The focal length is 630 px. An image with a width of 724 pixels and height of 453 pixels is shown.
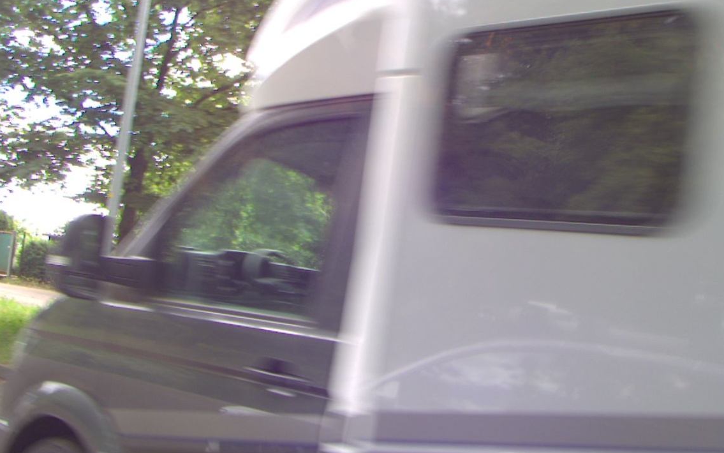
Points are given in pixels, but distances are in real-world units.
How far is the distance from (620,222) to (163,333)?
5.70 ft

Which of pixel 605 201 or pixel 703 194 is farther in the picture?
pixel 605 201

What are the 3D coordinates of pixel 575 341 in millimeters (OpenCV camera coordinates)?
(531, 272, 1512)

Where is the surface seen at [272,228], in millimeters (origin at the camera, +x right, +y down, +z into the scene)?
(-321, 9, 2313)

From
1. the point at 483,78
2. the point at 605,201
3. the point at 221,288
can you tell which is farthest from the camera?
the point at 221,288

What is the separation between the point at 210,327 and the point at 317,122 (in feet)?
2.65

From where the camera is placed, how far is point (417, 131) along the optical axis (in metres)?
1.79

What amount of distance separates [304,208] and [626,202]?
1040mm

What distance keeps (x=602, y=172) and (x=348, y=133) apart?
88 centimetres

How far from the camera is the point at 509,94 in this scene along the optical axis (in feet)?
5.88

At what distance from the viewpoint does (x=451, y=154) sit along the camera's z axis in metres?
1.87

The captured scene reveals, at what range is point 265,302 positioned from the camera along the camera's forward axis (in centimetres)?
243

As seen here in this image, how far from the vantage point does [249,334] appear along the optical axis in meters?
2.18

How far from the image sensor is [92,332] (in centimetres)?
262

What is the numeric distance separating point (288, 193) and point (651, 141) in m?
1.21

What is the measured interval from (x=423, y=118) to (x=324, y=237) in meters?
0.52

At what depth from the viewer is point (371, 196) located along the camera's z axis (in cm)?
203

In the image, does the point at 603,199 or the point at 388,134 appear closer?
the point at 603,199

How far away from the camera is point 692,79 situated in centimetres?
152

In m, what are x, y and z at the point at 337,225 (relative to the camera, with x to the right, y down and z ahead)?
(-0.08, 0.00, 2.10)

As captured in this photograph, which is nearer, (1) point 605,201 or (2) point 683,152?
(2) point 683,152

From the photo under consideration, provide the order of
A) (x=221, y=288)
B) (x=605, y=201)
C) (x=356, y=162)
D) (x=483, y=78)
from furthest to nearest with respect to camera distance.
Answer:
(x=221, y=288) → (x=356, y=162) → (x=483, y=78) → (x=605, y=201)

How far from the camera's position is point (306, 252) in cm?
233
